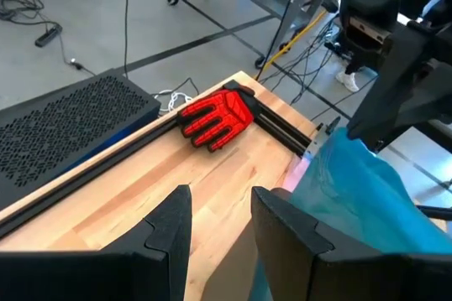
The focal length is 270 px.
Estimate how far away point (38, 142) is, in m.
0.743
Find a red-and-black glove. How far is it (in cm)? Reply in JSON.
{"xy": [218, 116], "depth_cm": 63.7}
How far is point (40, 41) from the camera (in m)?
1.897
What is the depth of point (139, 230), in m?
0.068
